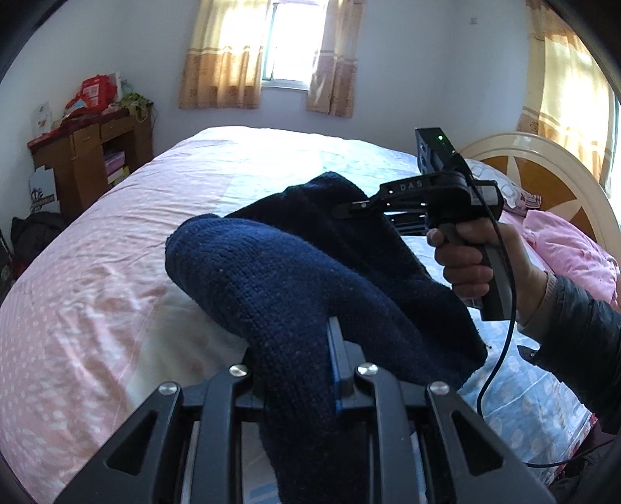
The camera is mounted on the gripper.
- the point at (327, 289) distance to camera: 118 millimeters
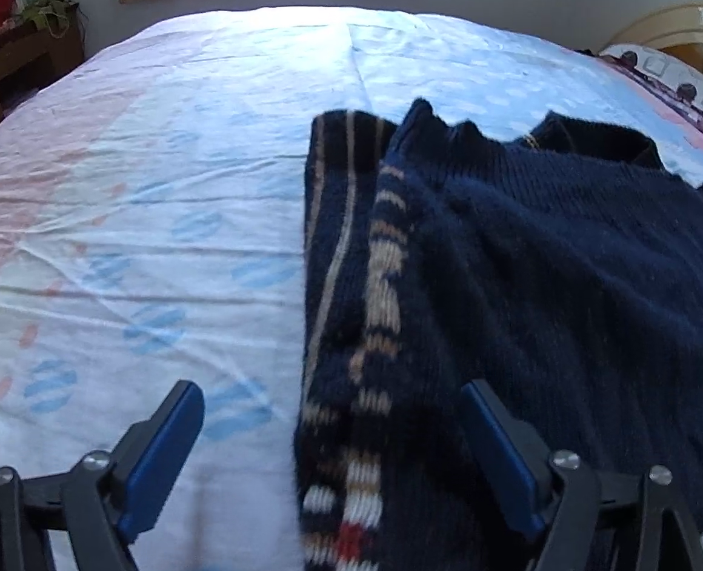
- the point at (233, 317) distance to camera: 151 millimeters
